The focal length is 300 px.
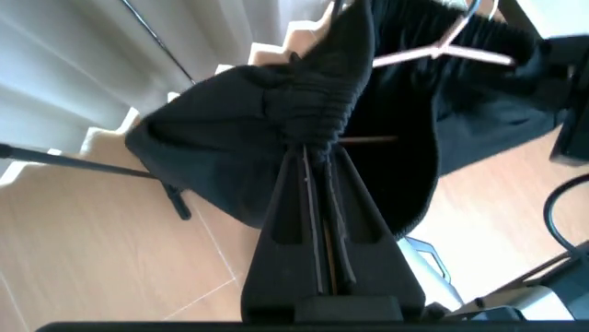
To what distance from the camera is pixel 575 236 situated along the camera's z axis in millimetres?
1266

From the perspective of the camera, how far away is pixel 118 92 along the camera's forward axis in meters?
1.000

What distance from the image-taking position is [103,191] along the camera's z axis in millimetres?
1261

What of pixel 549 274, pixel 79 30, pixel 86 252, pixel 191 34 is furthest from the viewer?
pixel 86 252

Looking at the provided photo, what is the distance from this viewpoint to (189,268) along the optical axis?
1.213 metres

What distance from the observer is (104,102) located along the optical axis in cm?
101.5

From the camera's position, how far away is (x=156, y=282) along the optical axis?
1200mm

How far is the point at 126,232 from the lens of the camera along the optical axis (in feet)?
4.053

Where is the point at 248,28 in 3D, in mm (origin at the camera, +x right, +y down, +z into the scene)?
(-161, -503, 1075)

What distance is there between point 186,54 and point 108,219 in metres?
0.769

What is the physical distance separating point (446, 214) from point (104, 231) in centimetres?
146.0

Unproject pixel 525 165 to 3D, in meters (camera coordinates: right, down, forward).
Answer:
(1.034, -0.006, 1.312)

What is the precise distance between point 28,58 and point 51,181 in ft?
2.531

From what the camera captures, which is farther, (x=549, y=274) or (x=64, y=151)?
(x=64, y=151)

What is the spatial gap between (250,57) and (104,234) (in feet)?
3.187

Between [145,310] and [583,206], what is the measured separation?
1.905m

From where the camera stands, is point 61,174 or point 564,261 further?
point 61,174

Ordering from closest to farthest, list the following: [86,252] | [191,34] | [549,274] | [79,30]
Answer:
[549,274] → [79,30] → [191,34] → [86,252]

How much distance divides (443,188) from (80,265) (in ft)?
5.141

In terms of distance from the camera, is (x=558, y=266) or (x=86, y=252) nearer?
(x=558, y=266)

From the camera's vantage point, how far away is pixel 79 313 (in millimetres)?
1176

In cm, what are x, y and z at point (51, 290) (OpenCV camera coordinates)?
(-98.7, 50.5, 119.1)

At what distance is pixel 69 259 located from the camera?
47.75 inches
